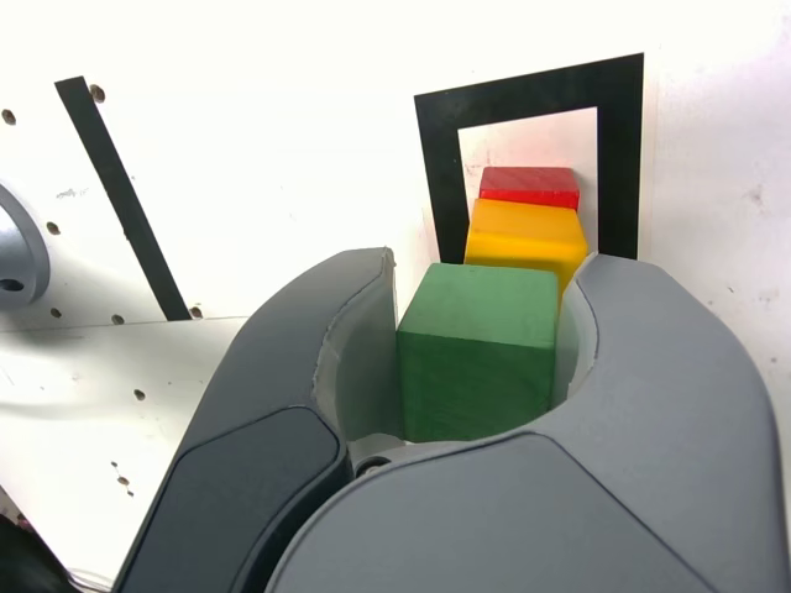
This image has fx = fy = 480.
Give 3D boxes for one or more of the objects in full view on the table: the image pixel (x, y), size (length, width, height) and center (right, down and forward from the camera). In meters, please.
- red block: [551, 187], [0.039, 0.008, 0.041], [0.058, -0.051, 0.211] m

